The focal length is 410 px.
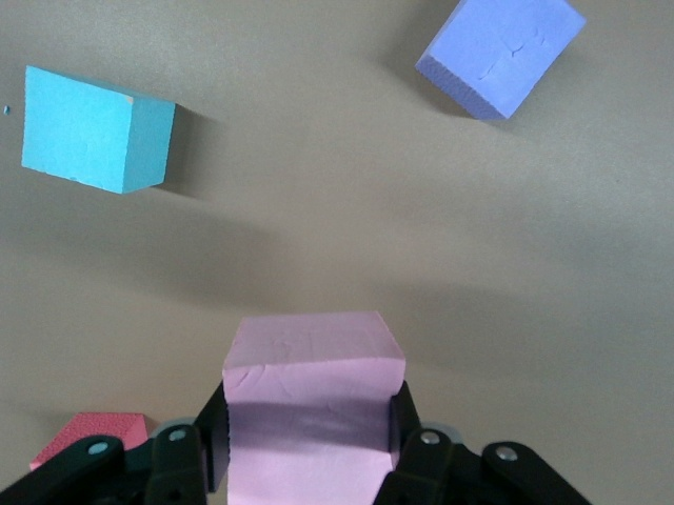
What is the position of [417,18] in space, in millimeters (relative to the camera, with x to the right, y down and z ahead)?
(51, -159, 270)

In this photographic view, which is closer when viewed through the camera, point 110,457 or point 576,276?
point 110,457

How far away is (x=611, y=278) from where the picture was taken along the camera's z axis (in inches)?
12.67

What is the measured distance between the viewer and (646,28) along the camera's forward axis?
0.885 feet

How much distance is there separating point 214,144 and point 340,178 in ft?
0.311

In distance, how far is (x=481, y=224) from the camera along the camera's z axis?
1.019 ft

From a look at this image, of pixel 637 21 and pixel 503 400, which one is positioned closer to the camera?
pixel 637 21

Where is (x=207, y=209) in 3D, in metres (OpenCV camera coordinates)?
(-0.101, -0.036, 0.310)

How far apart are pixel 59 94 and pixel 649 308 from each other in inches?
17.53

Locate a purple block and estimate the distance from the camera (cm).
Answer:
(501,54), 22.2 cm

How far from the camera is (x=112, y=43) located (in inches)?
10.90

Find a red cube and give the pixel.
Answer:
(91, 429)

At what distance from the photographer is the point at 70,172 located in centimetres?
24.5

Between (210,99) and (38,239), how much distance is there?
179 mm

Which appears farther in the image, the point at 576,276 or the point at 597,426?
the point at 597,426

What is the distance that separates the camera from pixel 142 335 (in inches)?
13.53

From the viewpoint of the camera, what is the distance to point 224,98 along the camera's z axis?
0.286 meters

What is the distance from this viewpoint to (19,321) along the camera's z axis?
0.342 metres

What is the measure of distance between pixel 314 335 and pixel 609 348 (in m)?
0.301

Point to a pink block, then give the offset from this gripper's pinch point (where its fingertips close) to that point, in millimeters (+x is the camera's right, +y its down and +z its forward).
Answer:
(313,405), offset (1, -12, -27)

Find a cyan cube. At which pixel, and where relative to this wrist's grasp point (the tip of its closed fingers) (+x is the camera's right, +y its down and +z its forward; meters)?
(97, 128), offset (-0.133, -0.138, 0.074)
